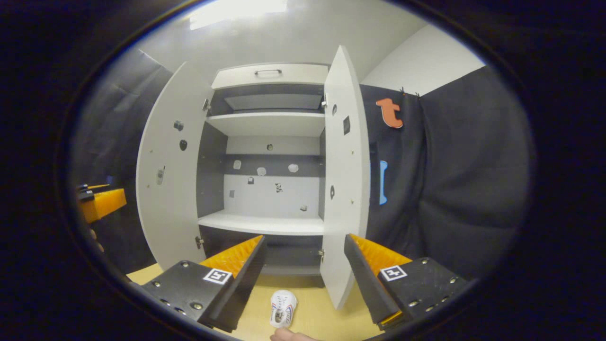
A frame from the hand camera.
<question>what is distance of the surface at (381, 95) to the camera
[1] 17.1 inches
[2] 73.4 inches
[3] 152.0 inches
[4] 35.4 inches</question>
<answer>4</answer>
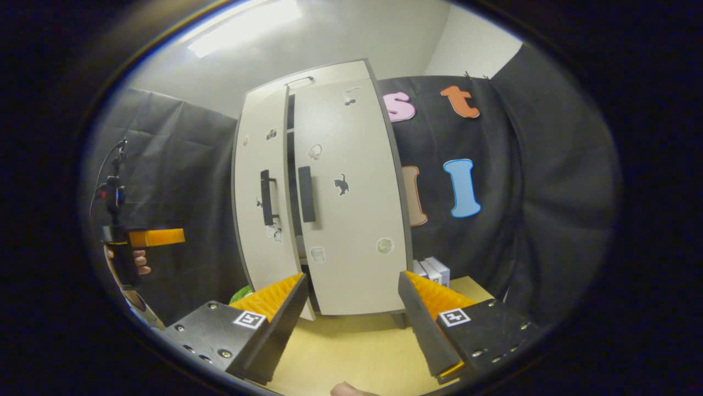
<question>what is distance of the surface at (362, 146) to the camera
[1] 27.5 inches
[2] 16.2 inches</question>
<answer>2</answer>
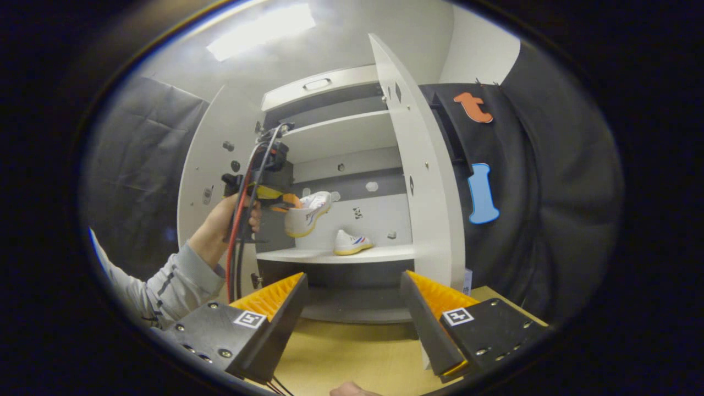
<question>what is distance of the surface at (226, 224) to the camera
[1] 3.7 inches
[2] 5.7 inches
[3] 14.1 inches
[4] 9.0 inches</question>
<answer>4</answer>
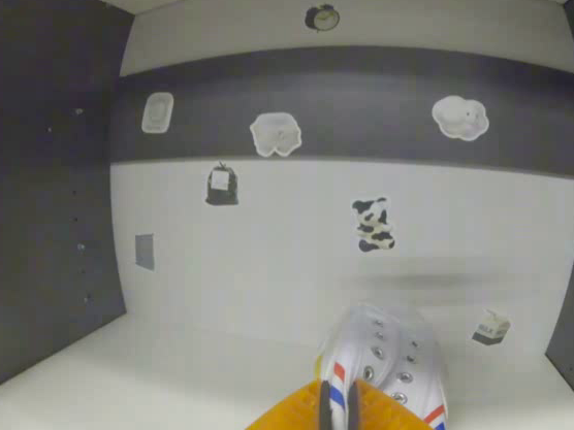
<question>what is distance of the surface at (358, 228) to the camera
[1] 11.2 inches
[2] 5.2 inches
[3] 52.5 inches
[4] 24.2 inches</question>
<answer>1</answer>
